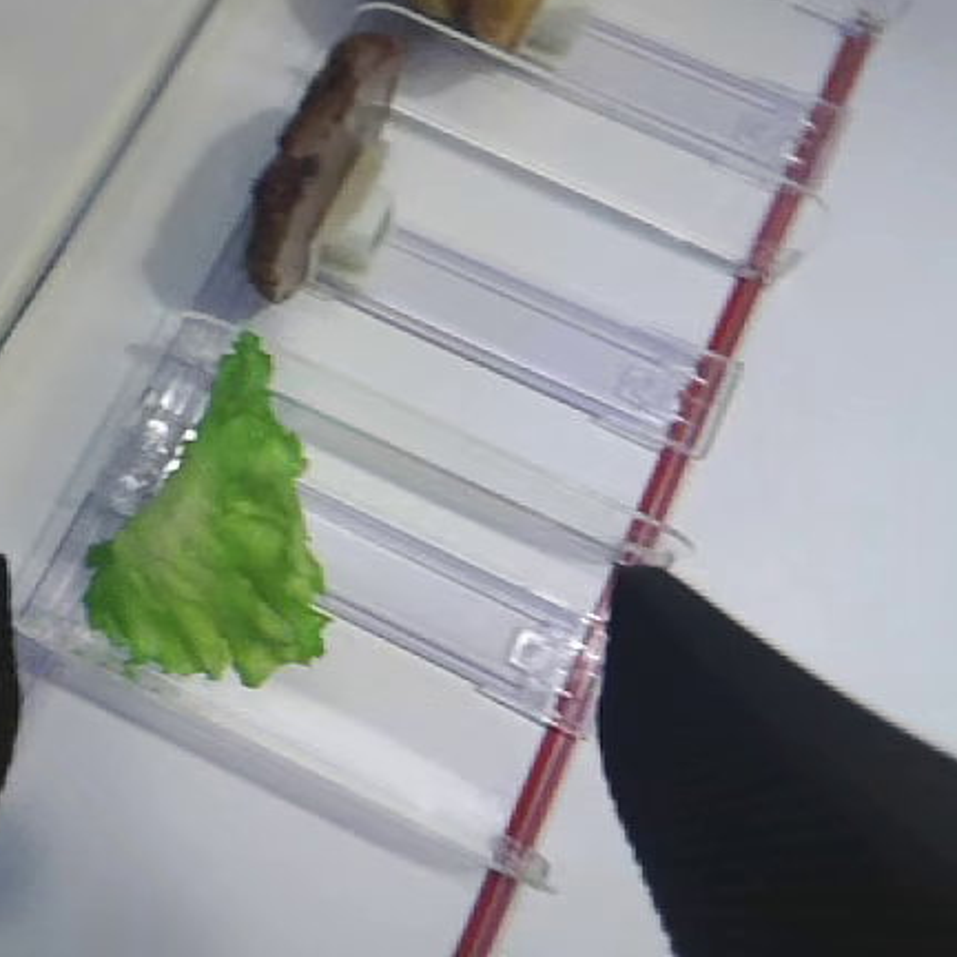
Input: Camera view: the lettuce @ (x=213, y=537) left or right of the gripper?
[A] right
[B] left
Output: B
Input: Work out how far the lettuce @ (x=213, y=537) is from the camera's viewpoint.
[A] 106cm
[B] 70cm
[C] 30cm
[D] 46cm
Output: C
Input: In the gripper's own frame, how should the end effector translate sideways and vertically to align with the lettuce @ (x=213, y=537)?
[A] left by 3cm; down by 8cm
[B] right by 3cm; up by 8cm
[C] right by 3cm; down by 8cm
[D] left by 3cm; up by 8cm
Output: A
